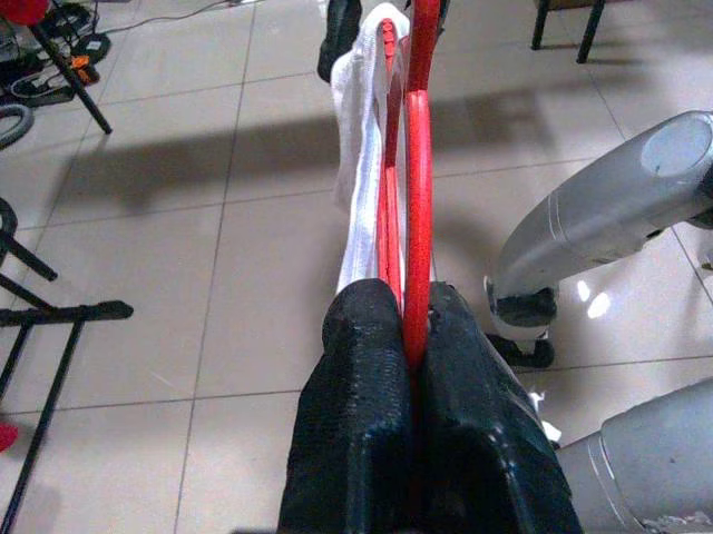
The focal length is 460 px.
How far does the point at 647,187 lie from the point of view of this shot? About 40.6 centimetres
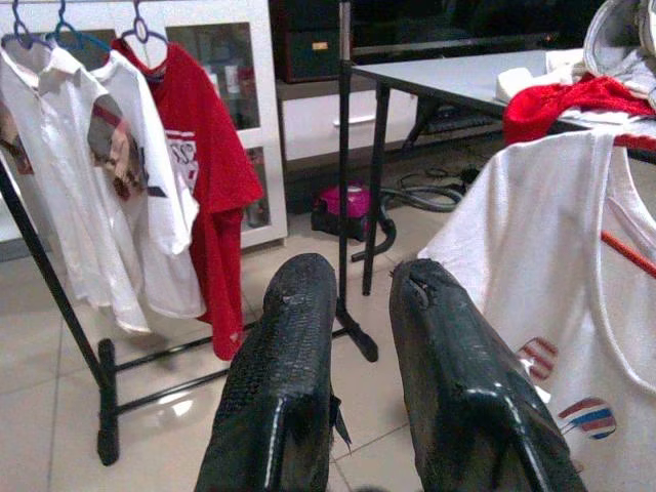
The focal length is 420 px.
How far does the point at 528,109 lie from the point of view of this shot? About 62.1 centimetres
